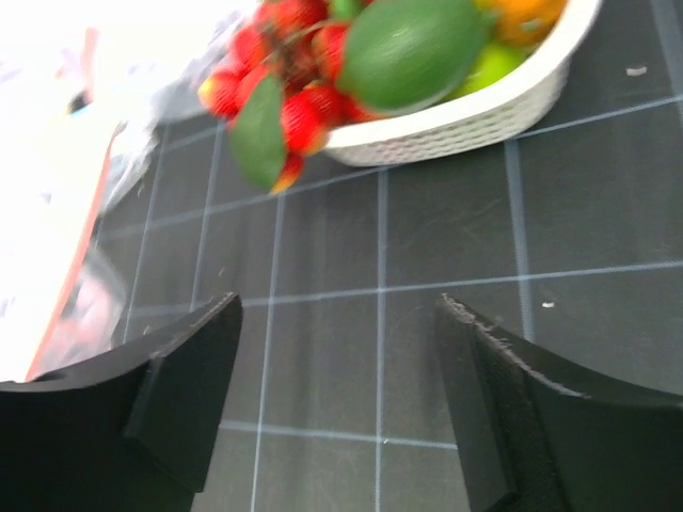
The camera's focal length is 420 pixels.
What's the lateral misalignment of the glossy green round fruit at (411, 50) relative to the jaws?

37mm right

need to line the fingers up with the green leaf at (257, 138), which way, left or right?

left

